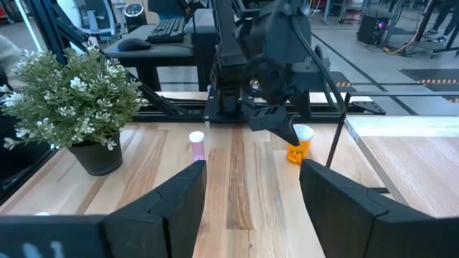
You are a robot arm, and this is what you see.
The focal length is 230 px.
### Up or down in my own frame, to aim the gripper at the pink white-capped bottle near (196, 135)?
down

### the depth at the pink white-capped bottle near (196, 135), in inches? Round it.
17 inches

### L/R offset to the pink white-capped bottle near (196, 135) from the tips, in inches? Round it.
left: 3 inches

